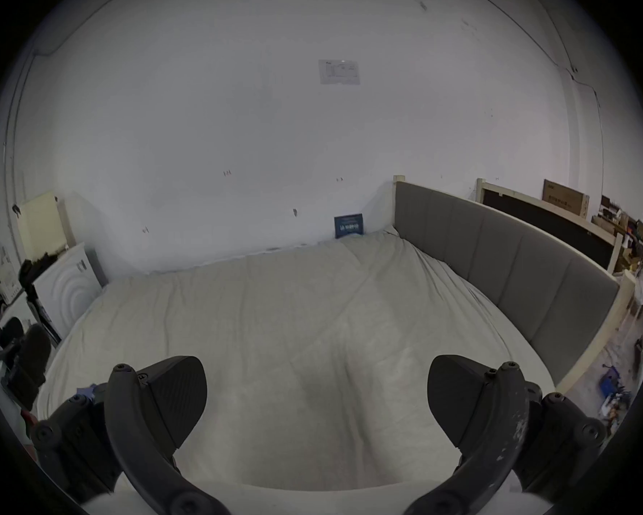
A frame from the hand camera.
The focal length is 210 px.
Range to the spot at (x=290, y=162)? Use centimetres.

102.2 cm

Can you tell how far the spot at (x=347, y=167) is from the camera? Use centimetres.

108.7 cm

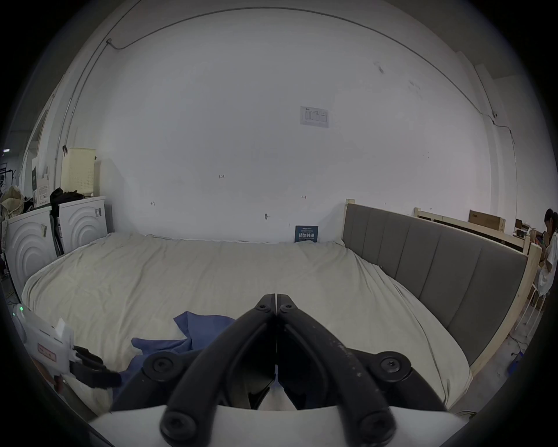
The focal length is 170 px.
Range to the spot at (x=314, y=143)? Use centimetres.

112.4 cm

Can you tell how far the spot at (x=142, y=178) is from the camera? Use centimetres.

107.8 cm

